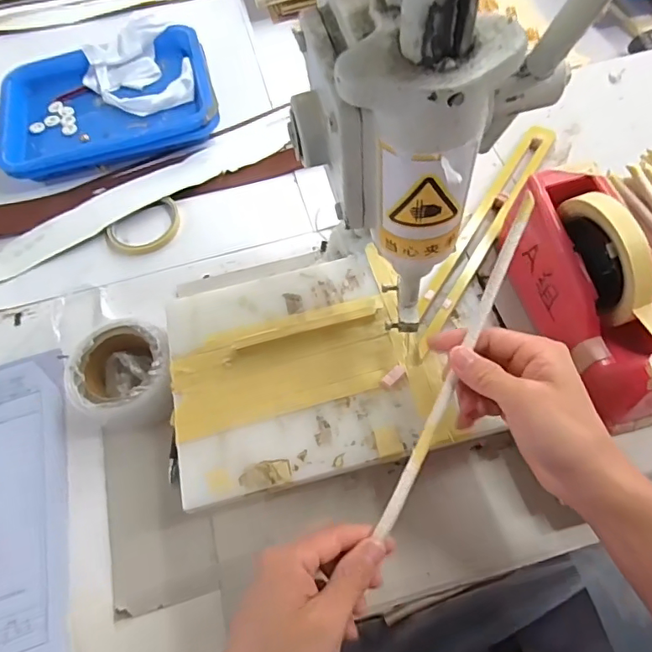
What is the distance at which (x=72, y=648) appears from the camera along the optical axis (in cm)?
41.2

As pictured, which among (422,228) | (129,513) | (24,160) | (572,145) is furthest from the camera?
(24,160)

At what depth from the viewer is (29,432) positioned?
1.663 feet

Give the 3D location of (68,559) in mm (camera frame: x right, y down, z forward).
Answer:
(-223, 201, 446)

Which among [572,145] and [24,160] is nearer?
[572,145]

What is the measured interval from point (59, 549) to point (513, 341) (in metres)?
0.418

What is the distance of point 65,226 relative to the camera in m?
0.613

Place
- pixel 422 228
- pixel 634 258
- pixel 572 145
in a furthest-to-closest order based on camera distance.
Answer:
pixel 572 145 → pixel 634 258 → pixel 422 228

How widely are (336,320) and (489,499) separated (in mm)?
206

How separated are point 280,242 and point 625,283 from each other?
0.363m

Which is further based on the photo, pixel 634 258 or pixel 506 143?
pixel 506 143

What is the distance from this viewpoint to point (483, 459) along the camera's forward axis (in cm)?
46.1

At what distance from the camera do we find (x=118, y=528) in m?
0.457

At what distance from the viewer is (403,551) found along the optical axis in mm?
432

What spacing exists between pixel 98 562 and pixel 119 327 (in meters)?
0.211

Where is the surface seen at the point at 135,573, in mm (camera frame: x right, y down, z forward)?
(-161, 209, 437)

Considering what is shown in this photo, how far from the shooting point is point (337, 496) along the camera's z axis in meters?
0.454

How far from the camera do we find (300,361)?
1.486 feet

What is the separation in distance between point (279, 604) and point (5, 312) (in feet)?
1.516

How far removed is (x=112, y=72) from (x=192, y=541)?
2.045 feet

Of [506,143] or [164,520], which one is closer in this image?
[164,520]

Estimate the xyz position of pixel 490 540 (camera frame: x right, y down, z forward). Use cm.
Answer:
(13.8, 18.0, 42.9)

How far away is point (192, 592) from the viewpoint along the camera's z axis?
1.404 feet
